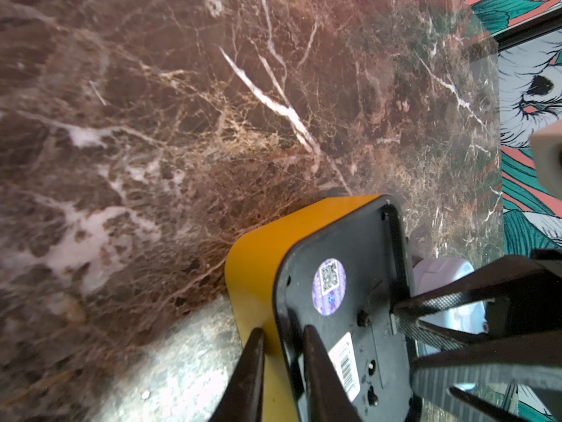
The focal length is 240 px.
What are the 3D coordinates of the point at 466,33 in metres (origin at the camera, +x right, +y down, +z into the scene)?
(0.279, -0.249, 0.347)

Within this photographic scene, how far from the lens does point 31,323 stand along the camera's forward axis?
0.074 meters

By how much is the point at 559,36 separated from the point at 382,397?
756mm

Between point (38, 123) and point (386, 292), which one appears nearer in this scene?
point (38, 123)

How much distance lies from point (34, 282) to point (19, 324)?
12 millimetres

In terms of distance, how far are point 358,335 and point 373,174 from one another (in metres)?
0.118

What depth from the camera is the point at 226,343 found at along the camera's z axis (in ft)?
0.374

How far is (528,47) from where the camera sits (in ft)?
1.663

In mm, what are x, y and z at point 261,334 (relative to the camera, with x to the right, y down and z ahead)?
(-7, 43, 90)

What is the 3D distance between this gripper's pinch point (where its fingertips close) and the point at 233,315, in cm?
3.0

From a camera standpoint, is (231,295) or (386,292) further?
(386,292)

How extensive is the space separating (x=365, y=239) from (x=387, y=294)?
1.43 inches

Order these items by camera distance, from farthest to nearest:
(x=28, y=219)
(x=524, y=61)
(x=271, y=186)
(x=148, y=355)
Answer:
(x=524, y=61) > (x=271, y=186) > (x=148, y=355) > (x=28, y=219)

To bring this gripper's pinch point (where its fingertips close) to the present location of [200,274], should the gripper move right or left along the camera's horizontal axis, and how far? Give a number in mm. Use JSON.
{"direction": "left", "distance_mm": 36}

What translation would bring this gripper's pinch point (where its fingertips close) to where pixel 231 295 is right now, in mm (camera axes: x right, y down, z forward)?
(-23, -12, 12)

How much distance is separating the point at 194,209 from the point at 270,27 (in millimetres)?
102

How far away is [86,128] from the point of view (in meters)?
0.081

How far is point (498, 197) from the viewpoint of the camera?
0.484 metres

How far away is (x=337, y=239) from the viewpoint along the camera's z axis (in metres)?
0.108

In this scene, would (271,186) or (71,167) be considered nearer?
(71,167)

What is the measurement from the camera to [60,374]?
0.257ft

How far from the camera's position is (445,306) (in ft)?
0.417

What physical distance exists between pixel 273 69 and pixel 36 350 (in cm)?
14.5

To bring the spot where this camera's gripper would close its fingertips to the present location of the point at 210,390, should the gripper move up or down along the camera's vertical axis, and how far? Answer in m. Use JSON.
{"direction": "down", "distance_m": 0.028}

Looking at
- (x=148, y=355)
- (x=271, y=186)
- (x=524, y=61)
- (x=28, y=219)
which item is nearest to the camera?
(x=28, y=219)

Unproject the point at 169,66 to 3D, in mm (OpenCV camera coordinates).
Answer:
(-46, -56, 97)

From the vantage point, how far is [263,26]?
124mm
